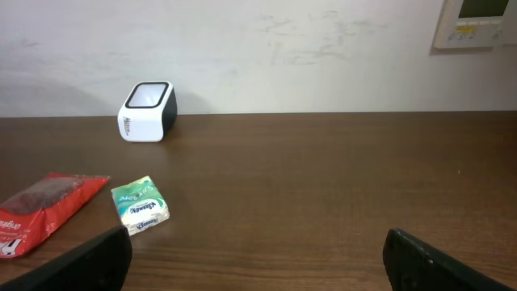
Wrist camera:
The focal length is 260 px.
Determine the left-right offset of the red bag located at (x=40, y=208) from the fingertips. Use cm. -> It's 26.0 centimeters left.
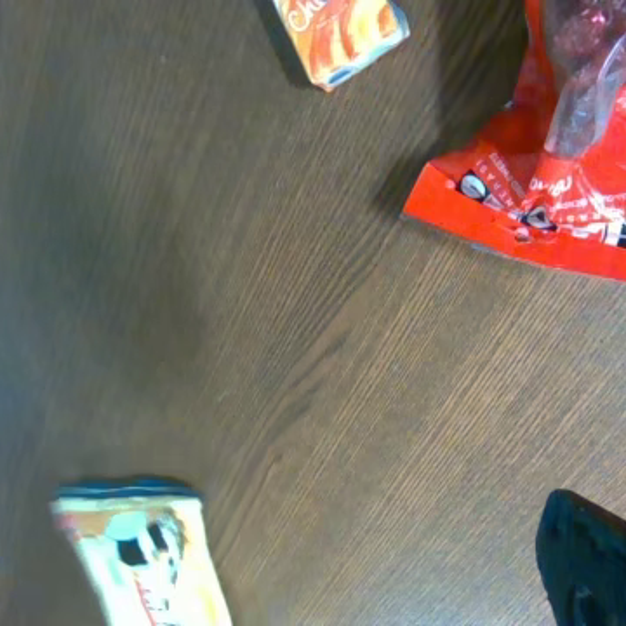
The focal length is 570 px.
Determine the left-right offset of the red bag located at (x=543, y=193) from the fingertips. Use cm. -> It's 12.2 centimeters right.
